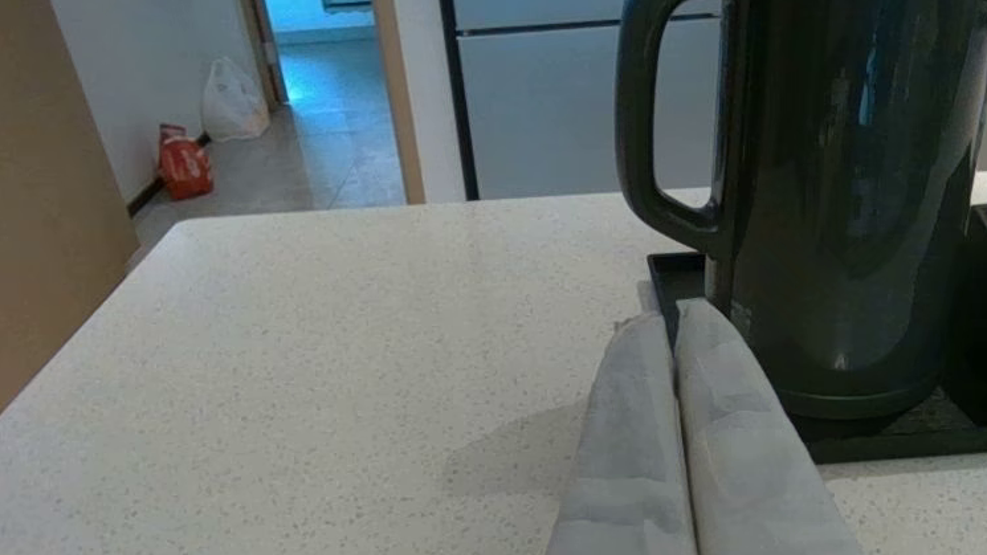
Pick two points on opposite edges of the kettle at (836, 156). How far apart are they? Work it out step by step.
True size ≈ 18.6 cm
Endpoints: (617, 115), (972, 182)
Size in pixels = √((972 − 617)² + (182 − 115)²) = 361 px
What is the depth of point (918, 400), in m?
0.50
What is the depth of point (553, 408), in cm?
51.9
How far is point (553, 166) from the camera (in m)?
1.92
